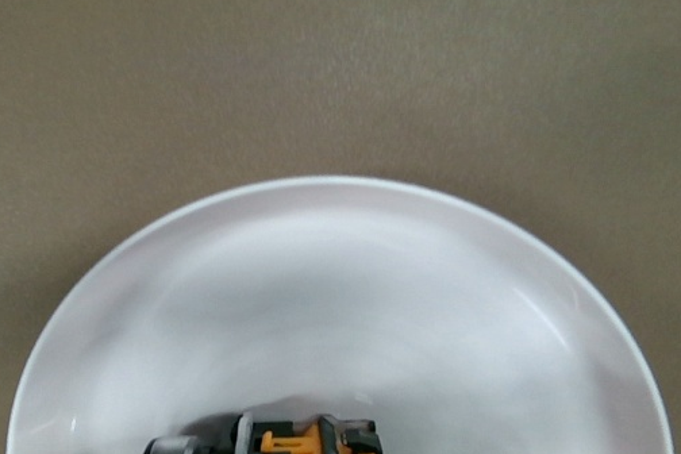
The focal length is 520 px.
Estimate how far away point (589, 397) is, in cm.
14.5
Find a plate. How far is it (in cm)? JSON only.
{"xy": [393, 304], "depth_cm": 14.6}
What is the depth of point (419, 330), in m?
0.148
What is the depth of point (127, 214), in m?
0.149
